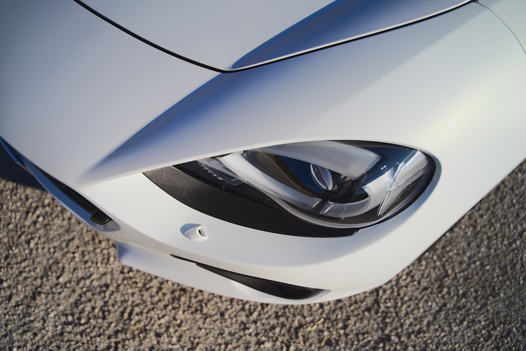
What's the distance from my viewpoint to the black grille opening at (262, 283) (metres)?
1.46 meters.

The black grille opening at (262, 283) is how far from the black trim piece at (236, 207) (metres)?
0.23 meters.

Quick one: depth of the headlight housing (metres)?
1.23 meters.

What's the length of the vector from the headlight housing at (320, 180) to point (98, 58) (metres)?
0.45 meters.

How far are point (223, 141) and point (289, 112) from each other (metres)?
0.12 meters.

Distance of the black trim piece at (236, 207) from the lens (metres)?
1.30 meters.

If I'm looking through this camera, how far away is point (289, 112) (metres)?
1.16 meters.

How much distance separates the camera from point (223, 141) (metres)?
1.16 meters.

